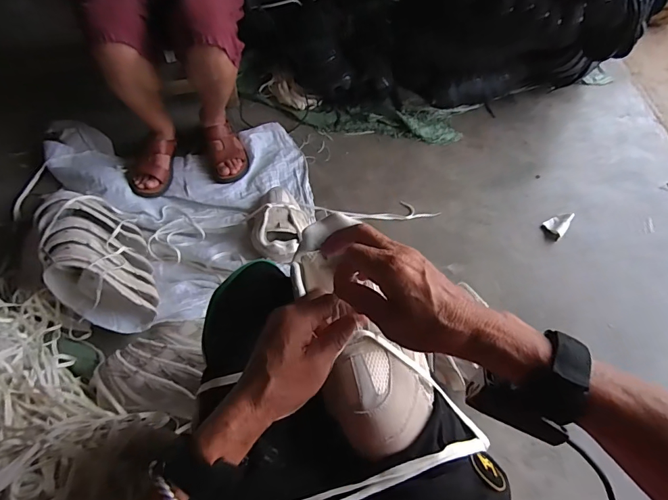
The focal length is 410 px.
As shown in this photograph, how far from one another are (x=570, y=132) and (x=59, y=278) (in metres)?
1.817

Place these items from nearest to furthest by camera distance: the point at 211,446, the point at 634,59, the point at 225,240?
the point at 211,446 → the point at 225,240 → the point at 634,59

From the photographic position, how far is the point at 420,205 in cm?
133.0

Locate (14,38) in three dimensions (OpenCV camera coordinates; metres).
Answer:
(-1.633, -1.083, 2.071)

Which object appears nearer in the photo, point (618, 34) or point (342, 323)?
point (342, 323)

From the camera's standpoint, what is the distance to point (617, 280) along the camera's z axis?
126.5 centimetres

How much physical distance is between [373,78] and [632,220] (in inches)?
41.28

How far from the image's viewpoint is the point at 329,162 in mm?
1398

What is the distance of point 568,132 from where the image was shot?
5.261 ft

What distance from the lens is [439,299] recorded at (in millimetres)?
284

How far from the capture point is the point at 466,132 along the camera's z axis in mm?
1562

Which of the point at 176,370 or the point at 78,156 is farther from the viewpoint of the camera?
the point at 78,156

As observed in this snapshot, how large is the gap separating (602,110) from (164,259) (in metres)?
1.744

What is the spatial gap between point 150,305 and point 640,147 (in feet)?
6.091

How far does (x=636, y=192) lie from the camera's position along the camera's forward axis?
152.7 centimetres

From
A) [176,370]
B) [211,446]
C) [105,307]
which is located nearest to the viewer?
[211,446]

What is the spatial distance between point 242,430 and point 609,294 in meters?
1.341

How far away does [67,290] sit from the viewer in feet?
3.488

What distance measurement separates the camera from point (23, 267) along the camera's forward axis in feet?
4.032

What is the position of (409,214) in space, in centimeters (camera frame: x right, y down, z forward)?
(24.3, -11.4, 130.5)

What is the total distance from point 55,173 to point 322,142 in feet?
3.012

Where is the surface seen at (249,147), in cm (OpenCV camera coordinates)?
(-29.0, -35.0, 138.6)

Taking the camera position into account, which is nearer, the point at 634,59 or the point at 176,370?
the point at 176,370
